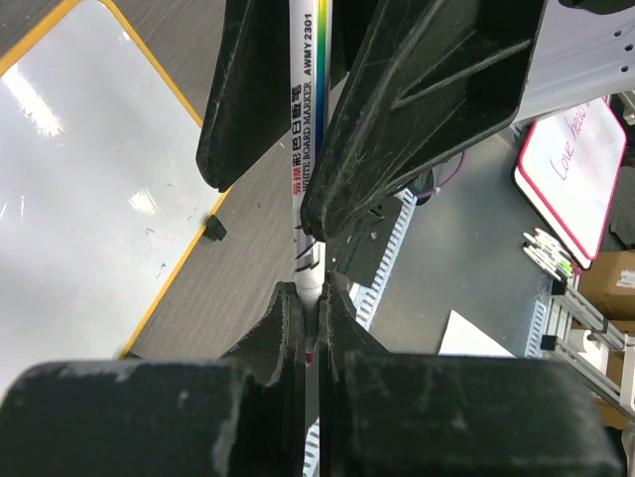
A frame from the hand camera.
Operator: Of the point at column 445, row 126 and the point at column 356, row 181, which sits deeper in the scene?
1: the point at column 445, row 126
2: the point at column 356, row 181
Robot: 1
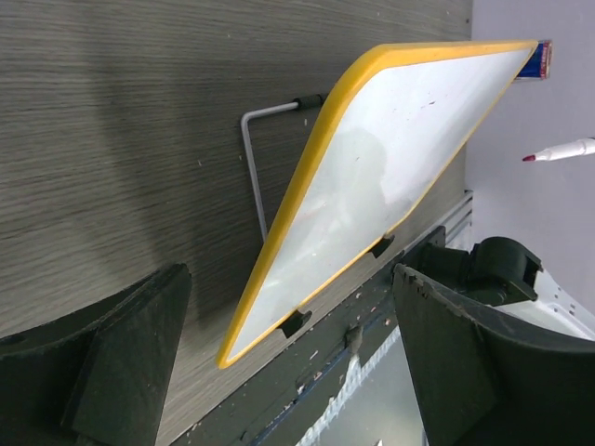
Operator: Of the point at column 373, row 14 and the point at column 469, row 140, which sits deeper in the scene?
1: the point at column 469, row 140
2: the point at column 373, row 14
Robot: 1
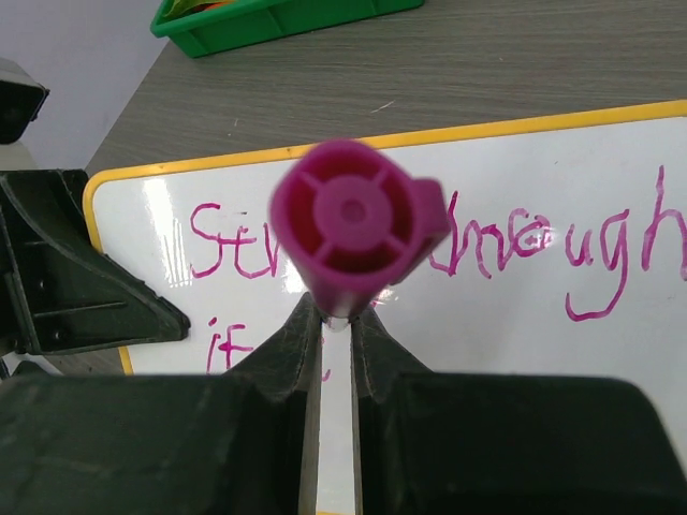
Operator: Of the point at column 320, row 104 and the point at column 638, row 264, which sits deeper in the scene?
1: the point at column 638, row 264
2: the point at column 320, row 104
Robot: 2
